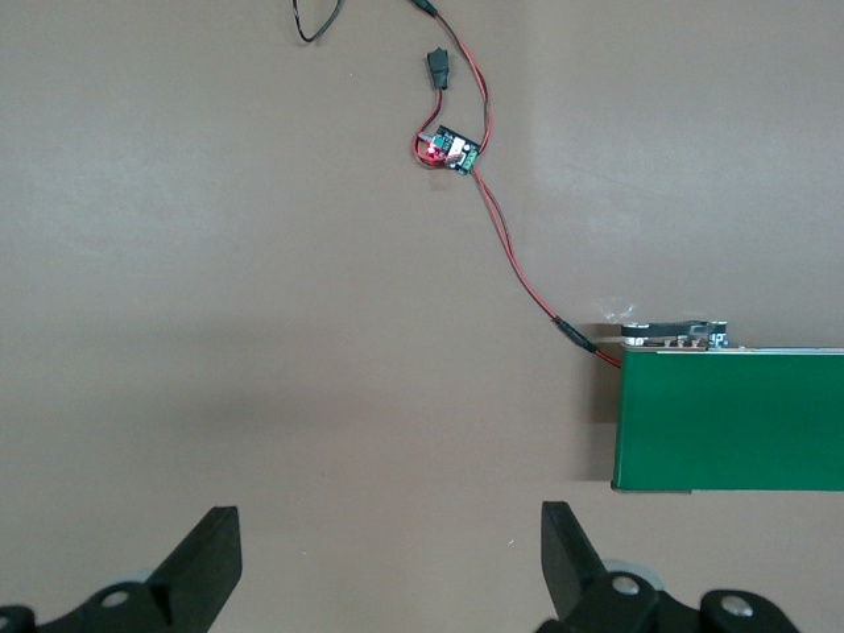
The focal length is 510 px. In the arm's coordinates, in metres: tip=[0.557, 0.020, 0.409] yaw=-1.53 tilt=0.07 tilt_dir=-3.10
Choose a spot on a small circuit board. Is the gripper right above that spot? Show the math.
Small circuit board: at (452, 148)
Going straight down, the gripper lands at: (417, 319)
Error right in the picture ~ 0.044 m
Error up in the picture ~ 0.183 m
Picture right, in the arm's axes = (cos(yaw), sin(yaw)) = (cos(-1.53), sin(-1.53)) = (0.041, -0.999)
Picture up, in the arm's axes = (-sin(yaw), cos(yaw)) = (0.999, 0.041)
Move = error right * picture right + error up * picture up = 0.044 * (0.041, -0.999) + 0.183 * (0.999, 0.041) = (0.185, -0.036) m
New position = tip + move = (0.557, 0.020) + (0.185, -0.036) = (0.742, -0.016) m
Distance to move = sqrt(0.185**2 + (-0.036)**2) = 0.188 m
Lined up (within 0.02 m)? 0.188 >= 0.02, so no
